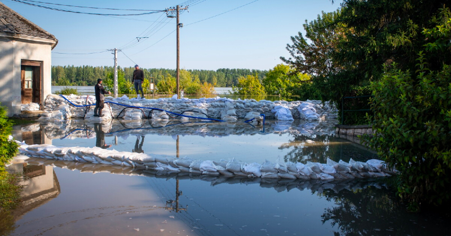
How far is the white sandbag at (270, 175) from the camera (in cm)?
611.7
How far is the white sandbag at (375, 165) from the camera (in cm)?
630.9
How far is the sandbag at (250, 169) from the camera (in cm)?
619.9
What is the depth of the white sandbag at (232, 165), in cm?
623.8
